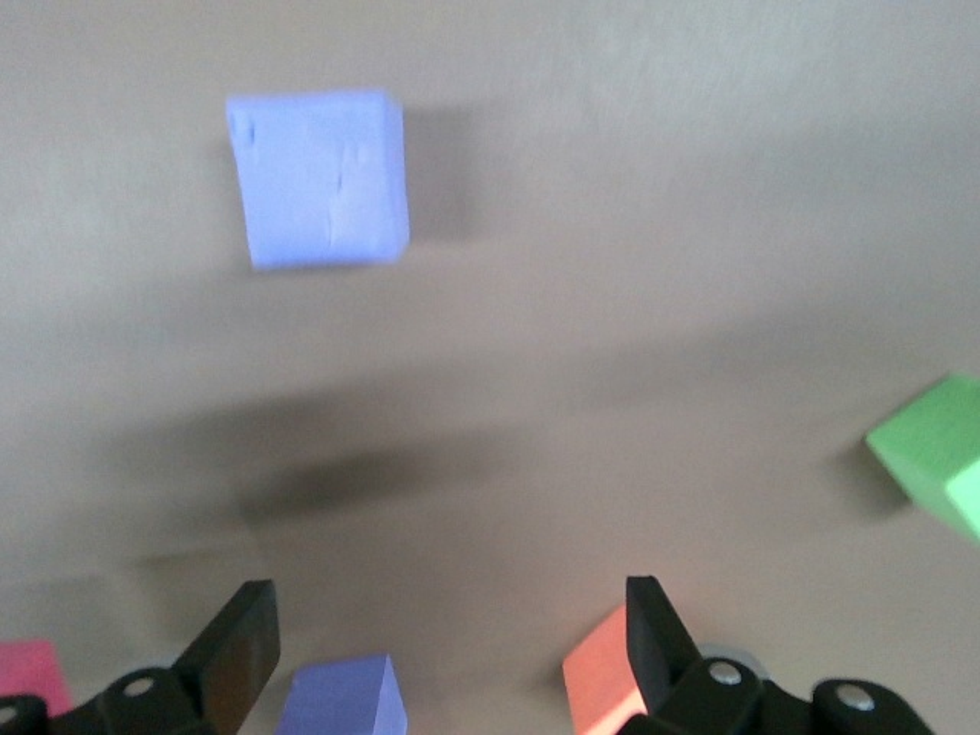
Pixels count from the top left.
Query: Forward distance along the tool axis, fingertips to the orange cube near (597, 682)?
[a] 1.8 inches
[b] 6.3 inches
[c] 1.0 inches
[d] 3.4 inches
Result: [b] 6.3 inches
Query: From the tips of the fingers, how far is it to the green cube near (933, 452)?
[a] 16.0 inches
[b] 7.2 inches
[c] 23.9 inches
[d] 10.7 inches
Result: [d] 10.7 inches
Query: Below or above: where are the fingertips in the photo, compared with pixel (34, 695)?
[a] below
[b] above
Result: [b] above
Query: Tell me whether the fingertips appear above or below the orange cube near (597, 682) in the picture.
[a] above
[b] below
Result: [a] above
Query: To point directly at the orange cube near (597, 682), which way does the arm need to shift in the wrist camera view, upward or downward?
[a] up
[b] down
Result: [b] down
